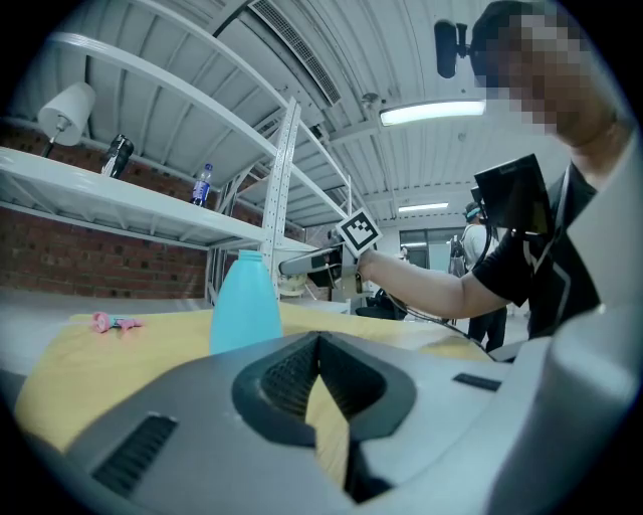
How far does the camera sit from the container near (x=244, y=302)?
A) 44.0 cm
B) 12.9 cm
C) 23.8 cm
B
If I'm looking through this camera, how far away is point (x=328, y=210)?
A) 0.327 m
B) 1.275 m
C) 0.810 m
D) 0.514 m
B
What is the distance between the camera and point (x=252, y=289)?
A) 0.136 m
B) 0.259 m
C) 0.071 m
A
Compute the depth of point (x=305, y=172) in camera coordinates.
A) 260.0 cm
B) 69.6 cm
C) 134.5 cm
C
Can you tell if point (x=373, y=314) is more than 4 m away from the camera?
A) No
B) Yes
A
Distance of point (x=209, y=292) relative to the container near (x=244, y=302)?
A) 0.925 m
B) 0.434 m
A
